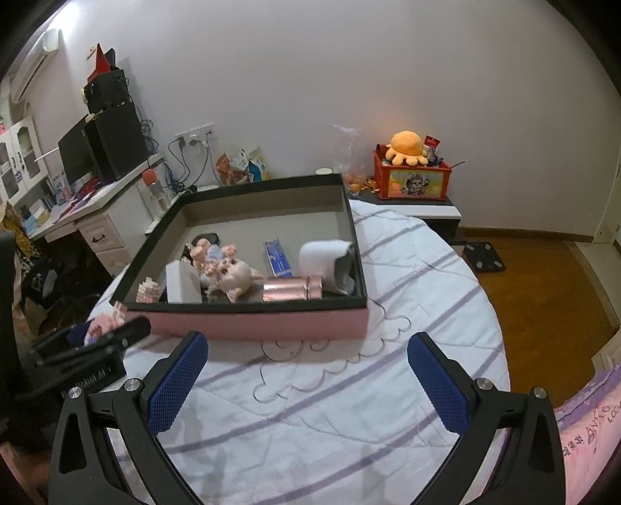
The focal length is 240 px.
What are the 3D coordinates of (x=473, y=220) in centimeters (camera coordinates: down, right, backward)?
(-29.2, 106.8, -123.6)

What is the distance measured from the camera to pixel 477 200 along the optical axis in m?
1.137

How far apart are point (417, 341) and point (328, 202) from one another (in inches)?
11.78

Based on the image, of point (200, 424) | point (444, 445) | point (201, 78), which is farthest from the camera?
point (201, 78)

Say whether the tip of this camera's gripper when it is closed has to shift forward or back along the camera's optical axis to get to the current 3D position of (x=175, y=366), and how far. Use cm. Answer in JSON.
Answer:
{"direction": "back", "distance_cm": 5.2}

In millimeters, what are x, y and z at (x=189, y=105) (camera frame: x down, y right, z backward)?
(-811, -586, -907)

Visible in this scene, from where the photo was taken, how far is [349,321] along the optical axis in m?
0.196

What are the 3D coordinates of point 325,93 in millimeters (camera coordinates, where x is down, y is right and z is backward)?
(-770, 89, -864)

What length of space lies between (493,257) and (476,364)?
141.3 centimetres

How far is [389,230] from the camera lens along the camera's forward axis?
1.036 ft

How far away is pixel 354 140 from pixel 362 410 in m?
0.988

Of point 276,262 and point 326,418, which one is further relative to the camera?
point 276,262

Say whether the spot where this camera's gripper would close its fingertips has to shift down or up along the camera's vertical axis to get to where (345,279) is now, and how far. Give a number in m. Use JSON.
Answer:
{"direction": "up", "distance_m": 0.023}

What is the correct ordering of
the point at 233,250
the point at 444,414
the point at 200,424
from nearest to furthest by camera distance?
the point at 444,414 < the point at 200,424 < the point at 233,250

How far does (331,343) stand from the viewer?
213 millimetres

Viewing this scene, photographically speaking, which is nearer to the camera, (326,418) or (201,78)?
(326,418)

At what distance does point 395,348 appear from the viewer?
0.652 feet

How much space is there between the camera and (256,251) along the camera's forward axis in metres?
0.317

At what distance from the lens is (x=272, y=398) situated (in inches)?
7.12

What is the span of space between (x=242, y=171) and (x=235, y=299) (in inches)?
38.43

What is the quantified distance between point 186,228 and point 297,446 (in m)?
0.378

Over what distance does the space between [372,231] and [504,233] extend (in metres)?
1.630

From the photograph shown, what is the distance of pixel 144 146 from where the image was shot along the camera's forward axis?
0.954 m

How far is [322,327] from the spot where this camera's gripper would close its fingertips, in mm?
77

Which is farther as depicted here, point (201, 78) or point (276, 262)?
point (201, 78)

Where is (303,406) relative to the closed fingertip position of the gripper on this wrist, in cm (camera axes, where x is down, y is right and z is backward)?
(7.9, -0.3, -4.4)

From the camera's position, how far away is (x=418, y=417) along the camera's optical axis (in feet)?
0.488
